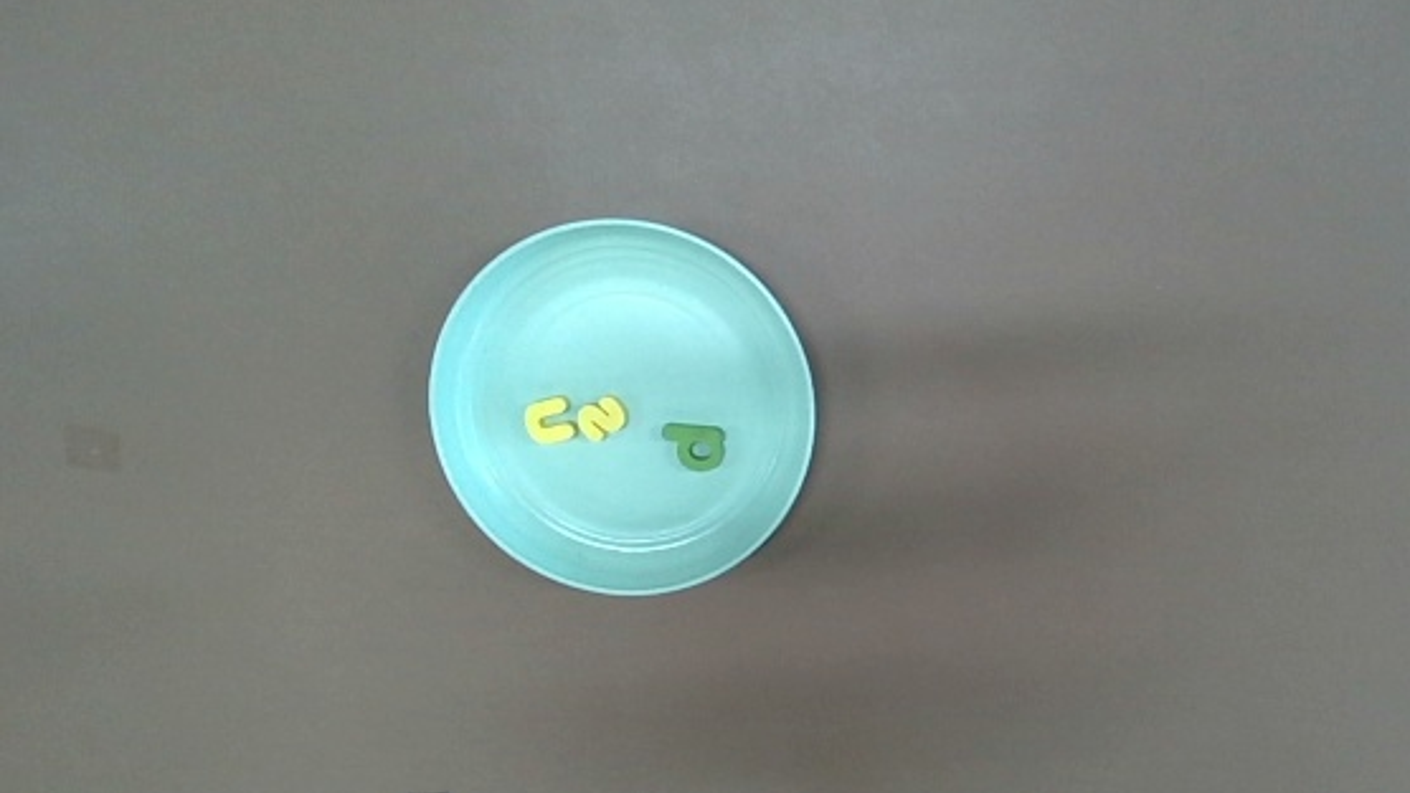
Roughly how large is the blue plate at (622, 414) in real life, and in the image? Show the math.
Real size ≈ 19.9 cm
Edges: (429, 407), (812, 407)
Size in pixels = 812 - 429 = 383 px
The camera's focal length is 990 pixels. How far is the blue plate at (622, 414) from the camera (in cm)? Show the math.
Depth = focal length × real size / size in pixels = 990 × 19.9 / 383 = 51.4 cm
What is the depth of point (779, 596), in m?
0.558
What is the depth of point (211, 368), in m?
0.527
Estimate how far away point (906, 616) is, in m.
0.560
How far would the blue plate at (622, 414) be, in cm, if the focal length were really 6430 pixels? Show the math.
Depth = focal length × real size / size in pixels = 6430 × 19.9 / 383 = 334.1 cm
